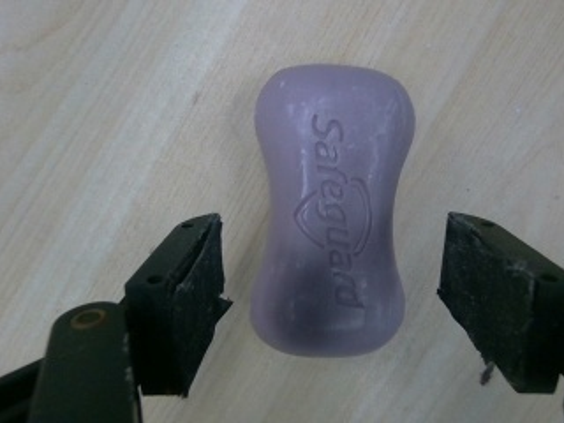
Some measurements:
(1) Compare pixel (293,145) with pixel (536,252): which one is closer to the camera? Tell me briefly.
Solution: Looks like pixel (536,252).
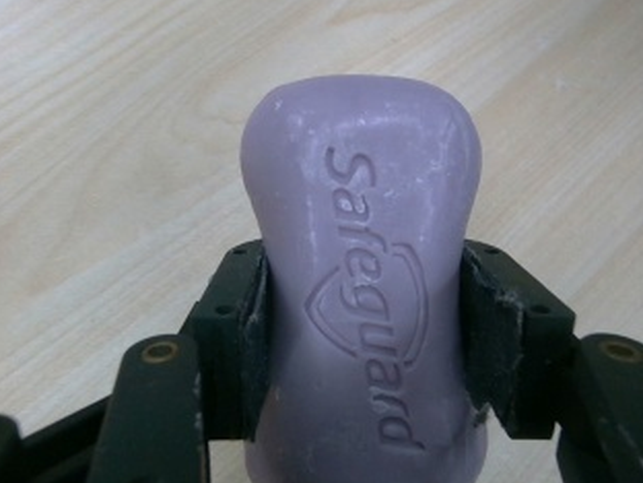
(2) Compare pixel (336,60) with pixel (442,135): which one is closer to the camera? Tell me briefly.
Solution: Looks like pixel (442,135).
